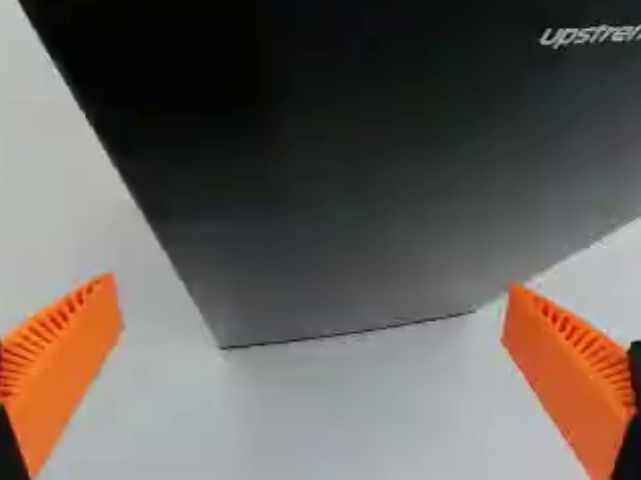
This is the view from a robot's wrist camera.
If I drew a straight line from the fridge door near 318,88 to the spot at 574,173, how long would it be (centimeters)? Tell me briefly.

Roughly 24.1 cm.

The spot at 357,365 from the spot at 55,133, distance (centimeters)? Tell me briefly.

They're about 73.5 cm apart.

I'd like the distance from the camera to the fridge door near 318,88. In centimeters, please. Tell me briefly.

Roughly 23.7 cm from the viewpoint.

